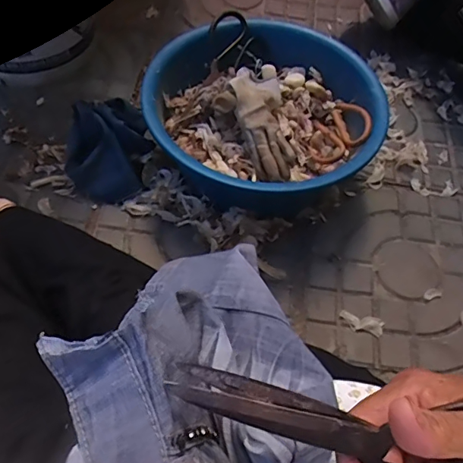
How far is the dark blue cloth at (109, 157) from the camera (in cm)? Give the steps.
Edge pixels: (113, 98), (113, 204)
Physical size ≈ 15.9 cm
Size in pixels = 204 − 98 = 106 px
Focal length ≈ 470 px
Distance from the camera = focal length × physical size ÷ size in pixels = 470 × 15.9 ÷ 106 = 70.5 cm
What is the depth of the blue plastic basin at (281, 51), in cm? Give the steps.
Edge pixels: (142, 113), (389, 113)
Physical size ≈ 37.4 cm
Size in pixels = 389 − 142 = 247 px
Distance from the camera = focal length × physical size ÷ size in pixels = 470 × 37.4 ÷ 247 = 71.2 cm
